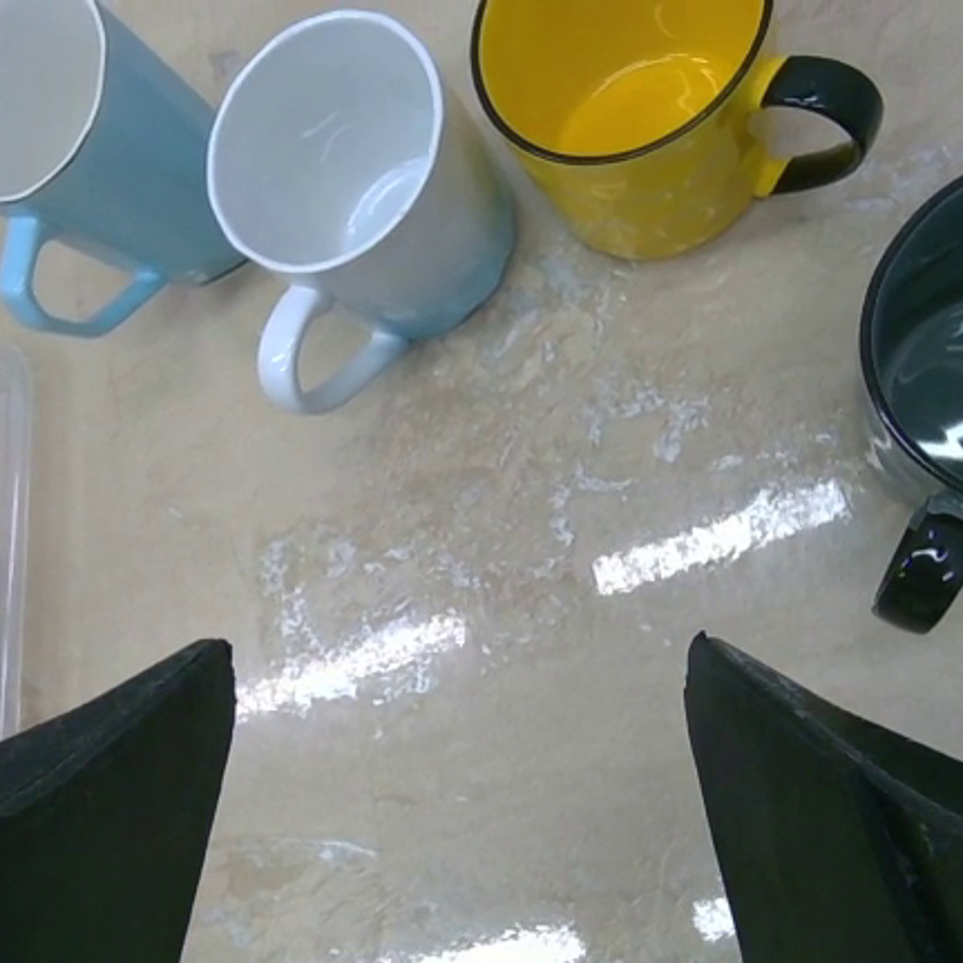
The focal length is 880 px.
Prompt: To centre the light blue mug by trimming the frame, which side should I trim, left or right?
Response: Right

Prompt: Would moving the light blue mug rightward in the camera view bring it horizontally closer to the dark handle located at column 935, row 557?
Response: Yes

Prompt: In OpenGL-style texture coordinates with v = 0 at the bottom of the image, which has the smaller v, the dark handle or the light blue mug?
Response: The dark handle

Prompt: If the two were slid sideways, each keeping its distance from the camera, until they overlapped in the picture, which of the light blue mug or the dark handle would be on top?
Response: The dark handle

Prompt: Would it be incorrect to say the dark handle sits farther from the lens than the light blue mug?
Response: Yes

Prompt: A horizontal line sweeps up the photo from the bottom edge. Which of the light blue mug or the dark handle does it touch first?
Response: The dark handle

